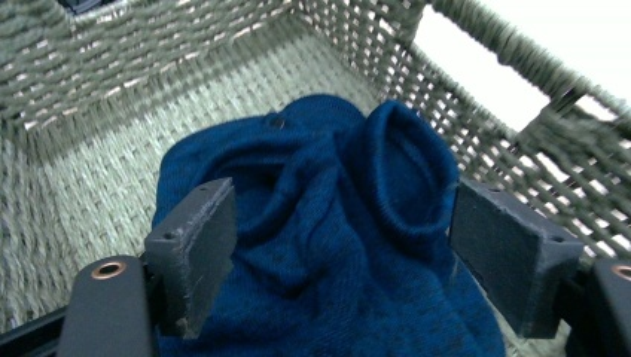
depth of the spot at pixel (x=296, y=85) About 27.0 cm.
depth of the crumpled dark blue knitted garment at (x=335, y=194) About 17.9 cm.
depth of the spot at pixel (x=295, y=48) About 28.8 cm.
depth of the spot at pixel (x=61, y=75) About 23.8 cm.
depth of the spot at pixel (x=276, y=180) About 19.8 cm.
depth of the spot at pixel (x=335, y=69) About 27.5 cm.
